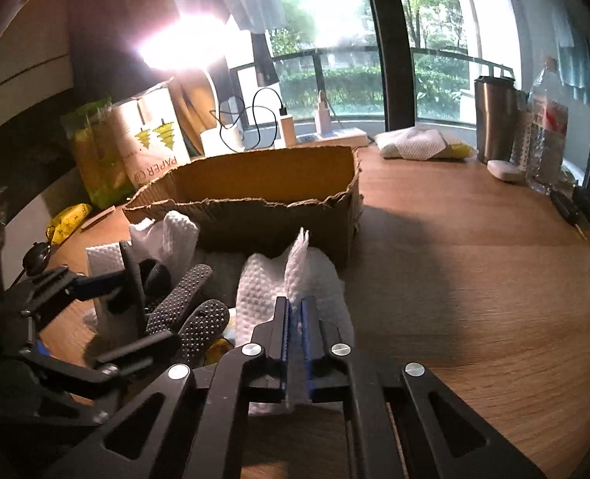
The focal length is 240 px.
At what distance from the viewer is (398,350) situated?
130mm

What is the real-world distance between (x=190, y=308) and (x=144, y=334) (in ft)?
0.144

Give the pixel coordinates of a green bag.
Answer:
(91, 153)

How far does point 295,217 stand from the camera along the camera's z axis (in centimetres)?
16.5

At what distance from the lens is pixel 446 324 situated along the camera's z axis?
13.4 cm

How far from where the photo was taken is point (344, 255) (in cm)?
18.4

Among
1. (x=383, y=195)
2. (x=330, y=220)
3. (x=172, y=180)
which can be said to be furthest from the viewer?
(x=172, y=180)

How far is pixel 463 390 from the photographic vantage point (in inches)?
3.71

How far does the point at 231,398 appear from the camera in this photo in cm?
5.4

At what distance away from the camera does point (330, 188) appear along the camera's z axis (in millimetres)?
271

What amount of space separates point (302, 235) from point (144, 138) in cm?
43.3

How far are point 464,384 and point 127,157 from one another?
0.593m

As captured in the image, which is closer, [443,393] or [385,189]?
[443,393]

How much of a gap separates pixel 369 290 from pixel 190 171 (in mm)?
293

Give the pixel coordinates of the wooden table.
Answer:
[452,296]

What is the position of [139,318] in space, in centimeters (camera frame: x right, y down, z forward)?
(-11.1, 5.6, 13.7)

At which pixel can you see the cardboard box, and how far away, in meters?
[258,204], 0.166 meters

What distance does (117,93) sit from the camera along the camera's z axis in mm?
364

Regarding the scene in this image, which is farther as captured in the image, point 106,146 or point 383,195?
point 106,146

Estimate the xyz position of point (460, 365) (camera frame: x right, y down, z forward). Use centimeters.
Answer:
(10.4, 7.9, 10.8)
